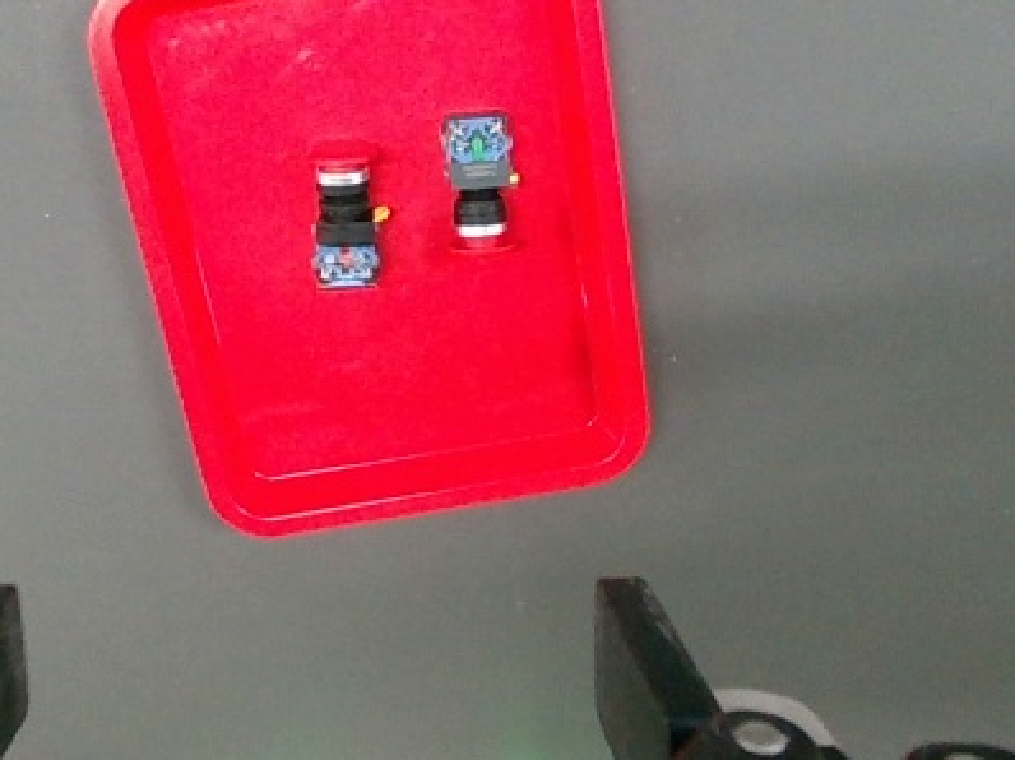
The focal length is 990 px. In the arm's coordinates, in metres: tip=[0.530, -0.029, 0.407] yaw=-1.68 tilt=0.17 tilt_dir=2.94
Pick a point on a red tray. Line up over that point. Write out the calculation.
Red tray: at (473, 378)
Spot straight below the gripper: (366, 209)
Offset right in the picture: about 0.061 m
Offset up in the picture: about -0.111 m
Picture right, in the arm's axes = (cos(yaw), sin(yaw)) = (cos(-1.68), sin(-1.68)) = (-0.109, -0.994)
Picture up, in the arm's axes = (-sin(yaw), cos(yaw)) = (0.994, -0.109)
Move = offset right * picture right + offset up * picture up = 0.061 * (-0.109, -0.994) + (-0.111) * (0.994, -0.109) = (-0.117, -0.049) m
Target = tip + move = (0.530, -0.029) + (-0.117, -0.049) = (0.413, -0.078) m
Distance to move = sqrt((-0.117)^2 + (-0.049)^2) = 0.127 m
Lined up before the move (within 0.02 m)? 0.127 >= 0.02, so no
